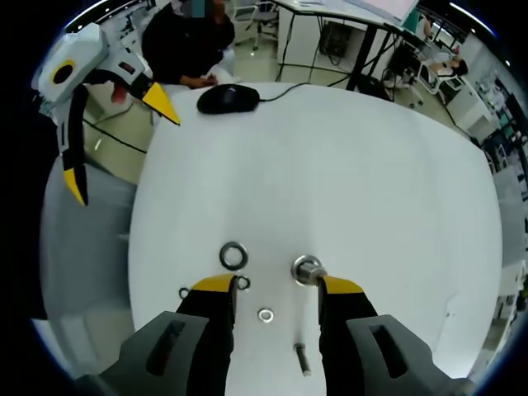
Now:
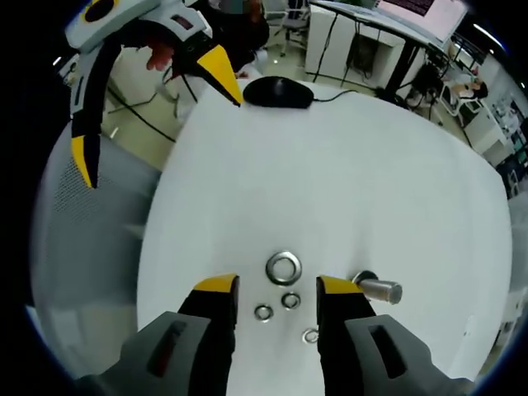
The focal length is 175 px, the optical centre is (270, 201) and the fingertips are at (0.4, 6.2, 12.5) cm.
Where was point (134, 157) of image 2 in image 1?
[113, 177]
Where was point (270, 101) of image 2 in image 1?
[220, 109]
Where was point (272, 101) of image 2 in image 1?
[222, 108]
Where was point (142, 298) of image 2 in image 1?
[135, 299]
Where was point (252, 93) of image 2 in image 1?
[205, 103]
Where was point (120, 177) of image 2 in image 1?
[105, 195]
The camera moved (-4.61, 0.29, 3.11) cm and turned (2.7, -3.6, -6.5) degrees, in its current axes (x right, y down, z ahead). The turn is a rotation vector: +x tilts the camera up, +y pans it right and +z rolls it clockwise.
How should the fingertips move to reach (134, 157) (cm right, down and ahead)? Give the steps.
Match in image 1: (113, 177)
Lens distortion: too large to triangulate
Depth by eye ≈ 17.8 cm
Right of the camera ≈ -18.2 cm
Down from the camera ≈ -5.9 cm
Offset = (right, down, depth) − fingertips = (-18.2, -5.9, 17.8) − (0.4, 6.2, 12.5) = (-18.6, -12.1, 5.3) cm
Between the fingers? no
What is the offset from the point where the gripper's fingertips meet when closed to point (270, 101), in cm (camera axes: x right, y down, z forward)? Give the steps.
Match in image 1: (220, 109)
Lens distortion: too large to triangulate
Depth by eye ≈ 23.0 cm
Right of the camera ≈ 0.0 cm
Down from the camera ≈ -14.8 cm
Offset = (right, down, depth) − fingertips = (0.0, -14.8, 23.0) − (0.4, 6.2, 12.5) = (-0.4, -21.0, 10.5) cm
Between the fingers? no
